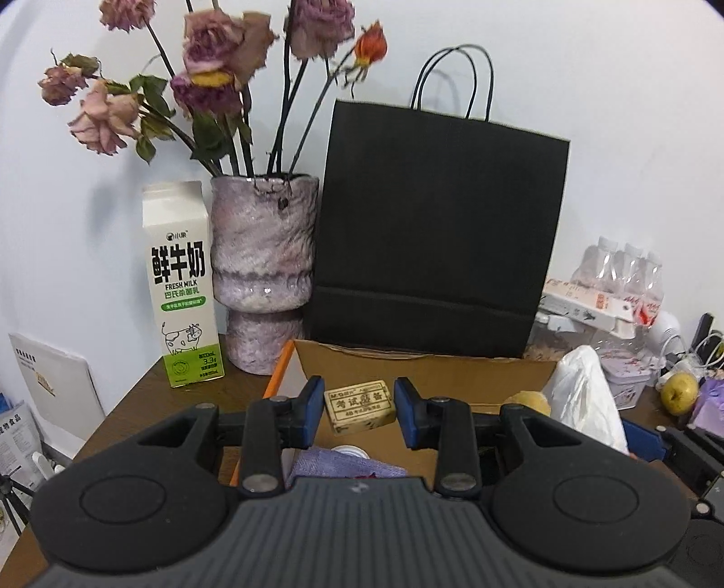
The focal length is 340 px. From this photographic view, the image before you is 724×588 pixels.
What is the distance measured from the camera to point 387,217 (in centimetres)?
33.7

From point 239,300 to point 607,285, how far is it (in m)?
0.523

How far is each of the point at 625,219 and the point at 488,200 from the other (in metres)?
0.311

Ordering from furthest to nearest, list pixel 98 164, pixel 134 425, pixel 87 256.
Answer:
pixel 87 256, pixel 98 164, pixel 134 425

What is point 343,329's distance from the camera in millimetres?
380

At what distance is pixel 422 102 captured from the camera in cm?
38.2

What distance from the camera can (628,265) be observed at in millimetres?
414

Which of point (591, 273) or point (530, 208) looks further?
point (591, 273)

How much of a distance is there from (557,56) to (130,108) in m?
0.535

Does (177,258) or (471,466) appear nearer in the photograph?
(471,466)

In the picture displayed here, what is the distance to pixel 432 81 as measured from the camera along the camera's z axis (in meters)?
0.369

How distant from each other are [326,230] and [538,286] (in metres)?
0.239

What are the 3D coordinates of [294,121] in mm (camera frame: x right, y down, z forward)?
(-87, -239, 398)

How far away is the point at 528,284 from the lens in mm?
338

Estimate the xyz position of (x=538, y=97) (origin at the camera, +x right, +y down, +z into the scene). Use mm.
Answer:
(248, -284, 360)

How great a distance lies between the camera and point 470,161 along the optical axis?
30.6 centimetres

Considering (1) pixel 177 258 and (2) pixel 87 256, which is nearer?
(1) pixel 177 258

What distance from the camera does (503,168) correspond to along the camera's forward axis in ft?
0.991

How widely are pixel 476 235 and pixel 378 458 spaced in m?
0.246

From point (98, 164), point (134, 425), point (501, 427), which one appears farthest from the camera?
point (98, 164)

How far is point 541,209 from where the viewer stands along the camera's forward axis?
12.03 inches

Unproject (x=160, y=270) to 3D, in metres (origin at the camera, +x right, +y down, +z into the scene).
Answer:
(-0.208, -0.033, 0.307)

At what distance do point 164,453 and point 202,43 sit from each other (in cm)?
27.2
